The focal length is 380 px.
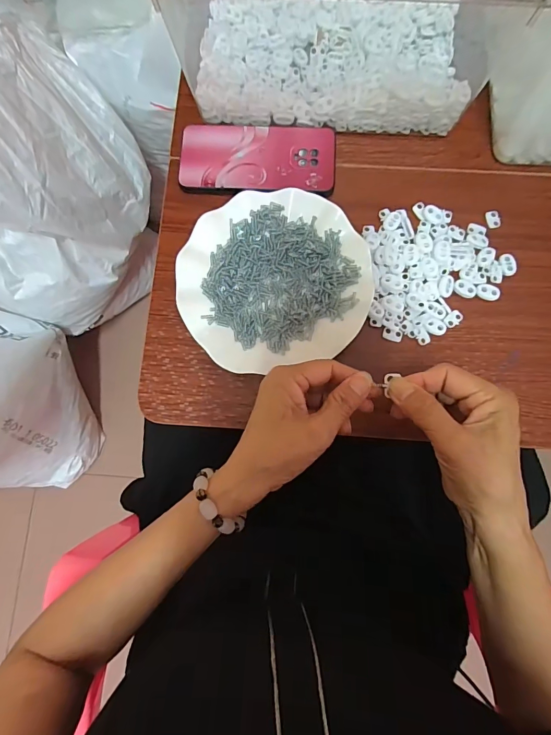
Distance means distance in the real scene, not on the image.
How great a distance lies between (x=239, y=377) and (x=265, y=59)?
355mm

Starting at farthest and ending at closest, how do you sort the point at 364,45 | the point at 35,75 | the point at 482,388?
1. the point at 35,75
2. the point at 364,45
3. the point at 482,388

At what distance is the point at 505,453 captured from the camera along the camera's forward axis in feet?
0.835

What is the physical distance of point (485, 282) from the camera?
383 millimetres

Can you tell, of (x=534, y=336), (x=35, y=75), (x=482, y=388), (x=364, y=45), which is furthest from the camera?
(x=35, y=75)

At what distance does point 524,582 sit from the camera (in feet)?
0.889

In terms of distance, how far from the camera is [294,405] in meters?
0.280

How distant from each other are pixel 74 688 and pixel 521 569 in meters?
0.328

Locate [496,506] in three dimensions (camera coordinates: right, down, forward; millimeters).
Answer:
(146, 91, 253)

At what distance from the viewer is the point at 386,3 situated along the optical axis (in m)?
0.425

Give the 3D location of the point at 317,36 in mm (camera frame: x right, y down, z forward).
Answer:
(47, -372, 433)

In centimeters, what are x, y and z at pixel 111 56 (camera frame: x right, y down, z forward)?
(-27.5, -52.1, 64.5)

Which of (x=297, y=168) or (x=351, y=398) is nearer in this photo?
(x=351, y=398)

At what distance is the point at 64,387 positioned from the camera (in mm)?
731

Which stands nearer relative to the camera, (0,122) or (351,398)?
(351,398)

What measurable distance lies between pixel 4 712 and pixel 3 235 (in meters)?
0.608

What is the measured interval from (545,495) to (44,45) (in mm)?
1199

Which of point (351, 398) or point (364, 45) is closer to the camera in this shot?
point (351, 398)

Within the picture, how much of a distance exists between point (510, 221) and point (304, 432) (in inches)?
12.86

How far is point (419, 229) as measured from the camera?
0.402 m

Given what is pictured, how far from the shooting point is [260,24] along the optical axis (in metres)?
0.430

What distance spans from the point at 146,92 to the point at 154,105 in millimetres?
24

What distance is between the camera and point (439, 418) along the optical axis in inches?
10.27
